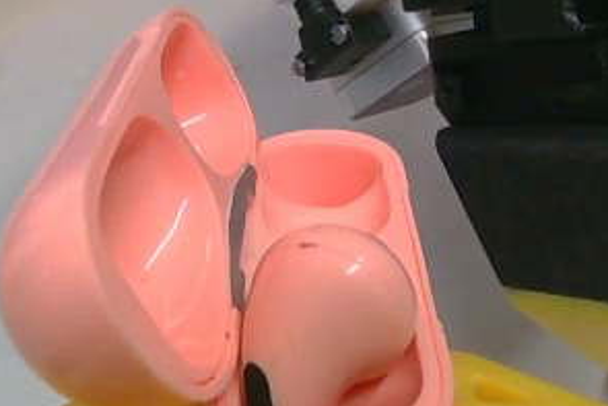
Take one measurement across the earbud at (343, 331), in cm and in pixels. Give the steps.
Real size: about 1.5 cm
Endpoints: (242, 331), (413, 331)
Apparent size = 413 - 242 = 171 px
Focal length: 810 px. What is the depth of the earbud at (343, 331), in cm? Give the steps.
Depth = focal length * real size / apparent size = 810 * 1.5 / 171 = 7.1 cm
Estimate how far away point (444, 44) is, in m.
0.182
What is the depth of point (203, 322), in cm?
7.1
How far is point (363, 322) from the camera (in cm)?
6.9
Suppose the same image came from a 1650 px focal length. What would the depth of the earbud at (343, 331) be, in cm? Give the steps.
Depth = focal length * real size / apparent size = 1650 * 1.5 / 171 = 14.5 cm
